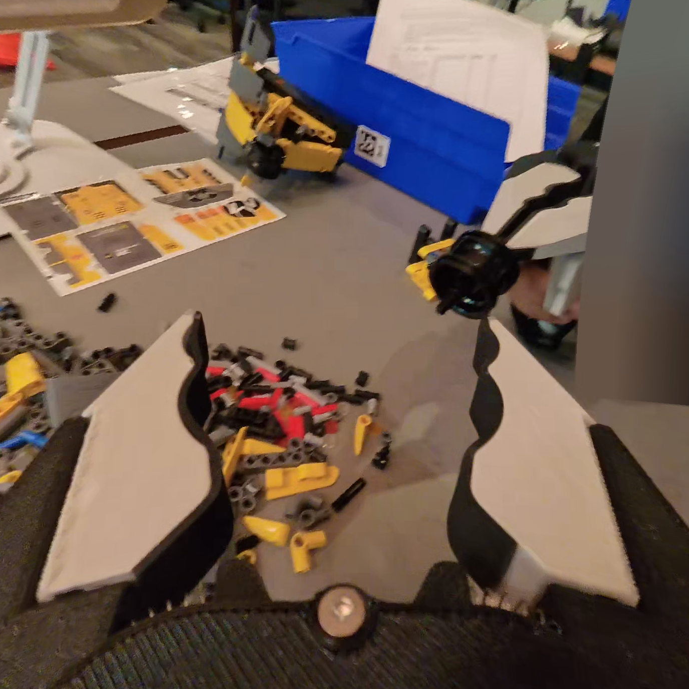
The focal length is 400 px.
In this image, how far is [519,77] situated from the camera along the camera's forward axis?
1.584 ft

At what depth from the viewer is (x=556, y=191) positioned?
0.680 ft

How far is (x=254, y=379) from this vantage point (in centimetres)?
24.4

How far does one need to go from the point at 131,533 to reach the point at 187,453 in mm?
17

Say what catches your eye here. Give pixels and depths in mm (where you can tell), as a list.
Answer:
- partly built yellow model (283,130)
- blue bin (414,125): 393 mm

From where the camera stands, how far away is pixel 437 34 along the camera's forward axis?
528 mm

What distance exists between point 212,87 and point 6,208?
1.158 feet

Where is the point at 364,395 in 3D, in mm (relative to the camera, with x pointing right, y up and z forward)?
(12, -32, 250)

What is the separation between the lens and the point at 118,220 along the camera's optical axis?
33.0 centimetres

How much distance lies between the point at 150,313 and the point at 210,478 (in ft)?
0.757

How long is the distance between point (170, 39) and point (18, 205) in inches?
138.06

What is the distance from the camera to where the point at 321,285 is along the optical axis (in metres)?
0.321

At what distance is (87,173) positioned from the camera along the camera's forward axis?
368 millimetres

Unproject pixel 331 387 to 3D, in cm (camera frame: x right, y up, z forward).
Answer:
(-0.8, -2.7, 24.9)

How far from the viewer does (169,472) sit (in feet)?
0.247
